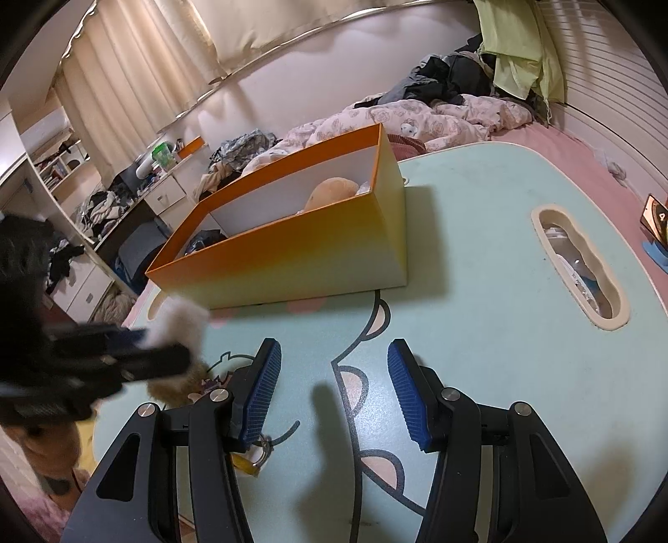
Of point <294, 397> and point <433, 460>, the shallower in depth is point <433, 460>.
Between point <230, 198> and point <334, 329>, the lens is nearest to point <334, 329>.
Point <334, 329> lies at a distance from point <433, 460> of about 9.5cm.
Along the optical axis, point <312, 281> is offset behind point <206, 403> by 9.9cm.
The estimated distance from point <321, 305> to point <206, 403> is 11.5cm.
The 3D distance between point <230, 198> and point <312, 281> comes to 17.7cm.
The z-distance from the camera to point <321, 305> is 17.4cm.
